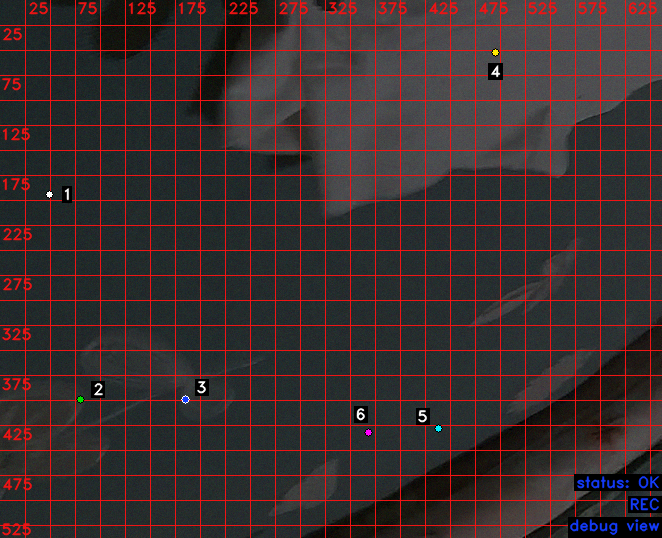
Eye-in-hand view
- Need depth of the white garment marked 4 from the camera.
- about 0.200 m
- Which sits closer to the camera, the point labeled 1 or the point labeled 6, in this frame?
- the point labeled 1
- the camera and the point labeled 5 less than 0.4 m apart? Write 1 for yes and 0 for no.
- 0
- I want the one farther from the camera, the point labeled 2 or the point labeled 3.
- the point labeled 3
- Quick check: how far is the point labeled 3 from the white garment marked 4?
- about 0.229 m
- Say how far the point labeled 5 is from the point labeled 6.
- about 0.155 m
